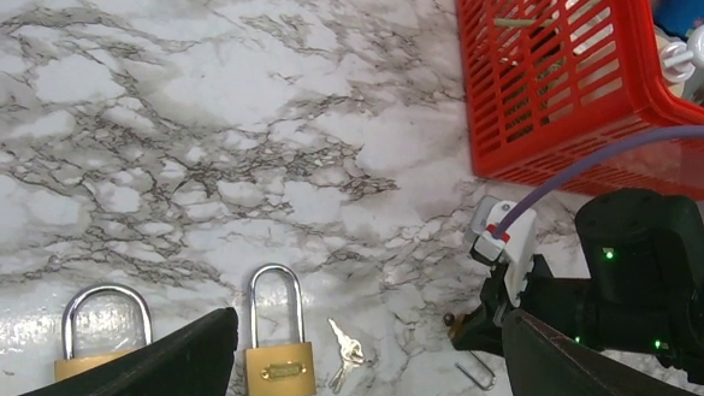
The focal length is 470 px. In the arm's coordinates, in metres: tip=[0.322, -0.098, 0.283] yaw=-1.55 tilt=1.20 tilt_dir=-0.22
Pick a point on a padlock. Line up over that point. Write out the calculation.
Padlock: pixel (279, 370)
Going straight down, the gripper lands at: (206, 358)
Offset right in the picture ≈ 0.055 m
Offset up in the picture ≈ -0.009 m
Picture right, in the arm's axes = (cos(yaw), sin(yaw)) = (cos(-1.55), sin(-1.55)) = (0.021, -1.000)
Picture up, in the arm's axes = (-sin(yaw), cos(yaw)) = (1.000, 0.021)
Move = offset right · picture right + offset up · picture up = 0.055 · (0.021, -1.000) + (-0.009) · (1.000, 0.021) = (-0.008, -0.055) m
New position = tip + move = (0.322, -0.098) + (-0.008, -0.055) = (0.314, -0.153) m
Length of the move = √((-0.008)² + (-0.055)²) = 0.056 m
Lined up to begin with (within 0.02 m)? 0.056 ≥ 0.02, so no
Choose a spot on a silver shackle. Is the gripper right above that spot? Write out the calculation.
Silver shackle: pixel (108, 288)
Going straight down, the gripper lands at: (206, 358)
Offset right in the picture ≈ -0.073 m
Offset up in the picture ≈ 0.048 m
Picture right, in the arm's axes = (cos(yaw), sin(yaw)) = (cos(-1.55), sin(-1.55)) = (0.021, -1.000)
Picture up, in the arm's axes = (-sin(yaw), cos(yaw)) = (1.000, 0.021)
Move = offset right · picture right + offset up · picture up = -0.073 · (0.021, -1.000) + 0.048 · (1.000, 0.021) = (0.046, 0.074) m
New position = tip + move = (0.322, -0.098) + (0.046, 0.074) = (0.368, -0.024) m
Length of the move = √(0.046² + 0.074²) = 0.087 m
Lined up (within 0.02 m)? 0.087 ≥ 0.02, so no
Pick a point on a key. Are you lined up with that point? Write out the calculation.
Key: pixel (352, 354)
Going straight down, the gripper lands at: (206, 358)
Offset right in the picture ≈ 0.128 m
Offset up in the picture ≈ 0.006 m
Picture right, in the arm's axes = (cos(yaw), sin(yaw)) = (cos(-1.55), sin(-1.55)) = (0.021, -1.000)
Picture up, in the arm's axes = (-sin(yaw), cos(yaw)) = (1.000, 0.021)
Move = offset right · picture right + offset up · picture up = 0.128 · (0.021, -1.000) + 0.006 · (1.000, 0.021) = (0.009, -0.128) m
New position = tip + move = (0.322, -0.098) + (0.009, -0.128) = (0.331, -0.226) m
Length of the move = √(0.009² + (-0.128)²) = 0.128 m
Lined up (within 0.02 m)? 0.128 ≥ 0.02, so no
